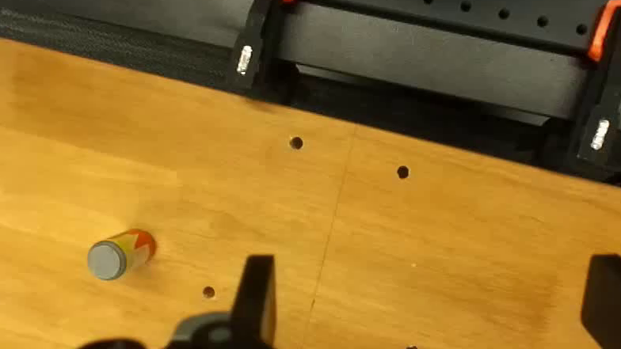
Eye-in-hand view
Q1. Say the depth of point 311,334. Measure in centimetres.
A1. 43.1 centimetres

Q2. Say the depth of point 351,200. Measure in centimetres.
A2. 42.1 centimetres

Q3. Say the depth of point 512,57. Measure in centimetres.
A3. 41.2 centimetres

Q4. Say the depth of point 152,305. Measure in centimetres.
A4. 45.3 centimetres

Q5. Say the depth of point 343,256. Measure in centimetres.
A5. 42.4 centimetres

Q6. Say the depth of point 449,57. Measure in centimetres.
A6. 42.0 centimetres

